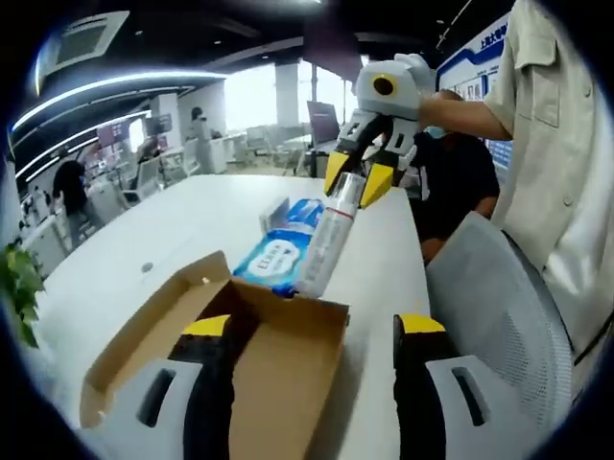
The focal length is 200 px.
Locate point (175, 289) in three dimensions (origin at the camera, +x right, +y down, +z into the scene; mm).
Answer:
(-248, 109, 287)

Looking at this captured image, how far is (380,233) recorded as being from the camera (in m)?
0.49

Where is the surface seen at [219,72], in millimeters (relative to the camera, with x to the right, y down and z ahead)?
(-2553, -4183, 3767)

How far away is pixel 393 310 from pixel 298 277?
0.20m

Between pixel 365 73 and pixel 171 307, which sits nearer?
pixel 365 73

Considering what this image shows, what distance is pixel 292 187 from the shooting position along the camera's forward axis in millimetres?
778

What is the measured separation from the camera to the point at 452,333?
9.69 inches

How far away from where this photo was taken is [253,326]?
0.873 ft

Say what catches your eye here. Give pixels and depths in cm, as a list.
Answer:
- open box (278, 359): 22.3 cm
- table (163, 230): 51.0 cm
- blue pack (279, 250): 37.2 cm

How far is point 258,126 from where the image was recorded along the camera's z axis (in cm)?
443.1

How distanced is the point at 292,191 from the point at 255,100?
505.7 centimetres

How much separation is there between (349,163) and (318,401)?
0.27m

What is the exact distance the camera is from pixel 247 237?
47.9 centimetres

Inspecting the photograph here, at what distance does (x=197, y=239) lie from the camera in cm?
47.2

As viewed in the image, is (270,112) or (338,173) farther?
(270,112)

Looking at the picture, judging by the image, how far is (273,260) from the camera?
1.133 ft

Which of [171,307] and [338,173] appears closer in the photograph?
[338,173]

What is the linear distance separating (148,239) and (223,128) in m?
5.32
